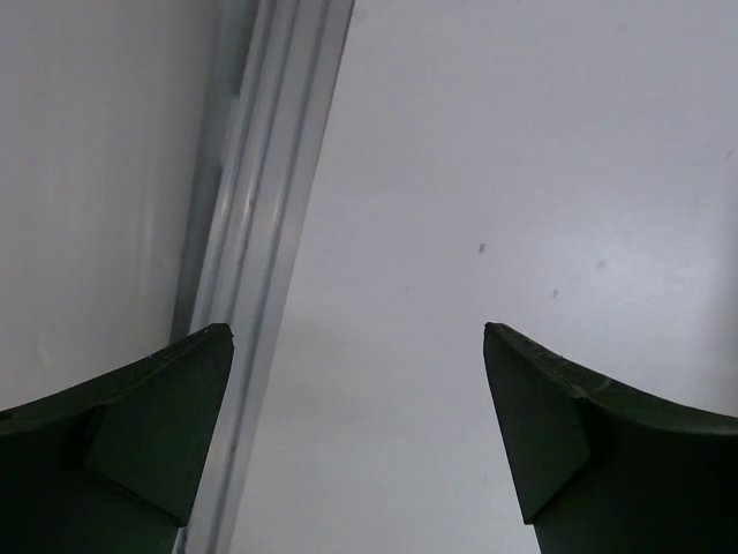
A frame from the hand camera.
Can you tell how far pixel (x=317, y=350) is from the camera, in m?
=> 0.387 m
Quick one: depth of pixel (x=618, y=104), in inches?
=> 13.8 in
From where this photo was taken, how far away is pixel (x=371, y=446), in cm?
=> 37.7 cm
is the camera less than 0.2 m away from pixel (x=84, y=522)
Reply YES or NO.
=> YES
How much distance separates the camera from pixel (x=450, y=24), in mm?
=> 374 mm
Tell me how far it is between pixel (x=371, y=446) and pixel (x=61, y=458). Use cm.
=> 33.0 cm
